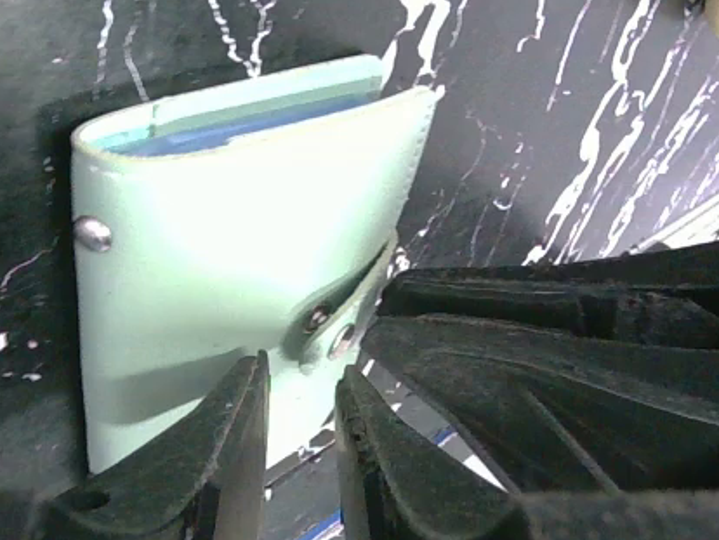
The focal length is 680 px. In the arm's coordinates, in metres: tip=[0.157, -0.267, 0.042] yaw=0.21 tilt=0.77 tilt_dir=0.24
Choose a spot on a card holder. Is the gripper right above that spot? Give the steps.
Card holder: pixel (219, 252)
Spot straight below the gripper: (279, 352)
Gap right in the image ~ -0.010 m
Gap up in the image ~ 0.037 m
Image right, in the arm's axes = (cos(yaw), sin(yaw)) = (cos(0.21), sin(0.21)) = (0.978, 0.208)
Image up, in the arm's axes = (-sin(yaw), cos(yaw)) = (-0.208, 0.978)
Move = gap right * image right + gap up * image up = -0.010 * (0.978, 0.208) + 0.037 * (-0.208, 0.978) = (-0.017, 0.034) m
Goal = tip + move = (0.157, -0.267) + (-0.017, 0.034) = (0.140, -0.233) m
Length of the move = sqrt((-0.017)**2 + 0.034**2) = 0.038 m
Lined up (within 0.02 m)? 0.038 >= 0.02, so no
